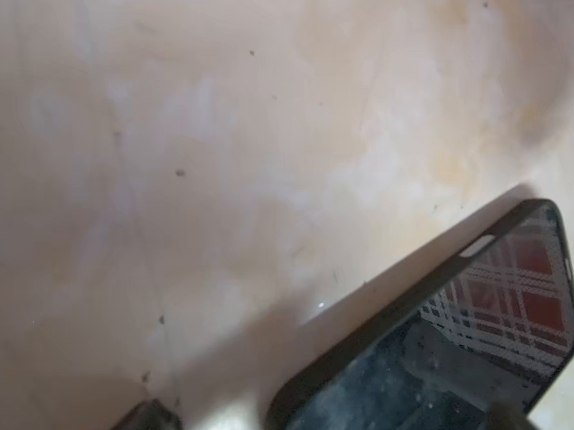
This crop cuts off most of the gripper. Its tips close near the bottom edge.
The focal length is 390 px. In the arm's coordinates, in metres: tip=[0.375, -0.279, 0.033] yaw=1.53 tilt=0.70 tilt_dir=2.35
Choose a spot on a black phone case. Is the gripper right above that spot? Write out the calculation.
Black phone case: pixel (365, 334)
Where the gripper would land: (283, 395)
Error right in the image ≈ 0.029 m
Error up in the image ≈ 0.012 m
Image right, in the arm's axes = (cos(yaw), sin(yaw)) = (cos(1.53), sin(1.53)) = (0.041, 0.999)
Image up, in the arm's axes = (-sin(yaw), cos(yaw)) = (-0.999, 0.041)
Move = error right × image right + error up × image up = 0.029 × (0.041, 0.999) + 0.012 × (-0.999, 0.041) = (-0.011, 0.029) m
New position = tip + move = (0.375, -0.279) + (-0.011, 0.029) = (0.364, -0.250) m
Distance to move = √((-0.011)² + 0.029²) = 0.031 m
Lined up (within 0.02 m)? 0.031 ≥ 0.02, so no
